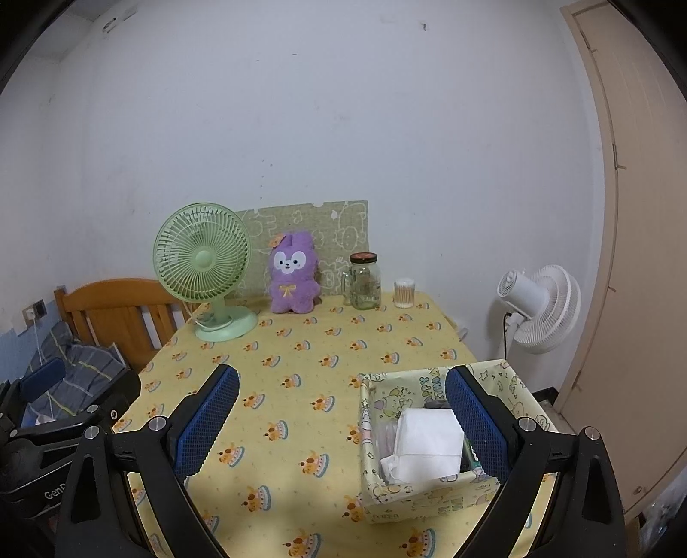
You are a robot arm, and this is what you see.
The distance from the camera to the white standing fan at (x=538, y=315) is 618 mm.
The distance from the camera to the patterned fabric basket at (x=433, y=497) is 159 mm.
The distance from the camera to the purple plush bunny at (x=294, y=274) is 670 mm.
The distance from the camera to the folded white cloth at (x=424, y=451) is 207 mm.
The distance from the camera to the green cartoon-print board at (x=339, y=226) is 729 mm.
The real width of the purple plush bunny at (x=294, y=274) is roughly 124 mm.
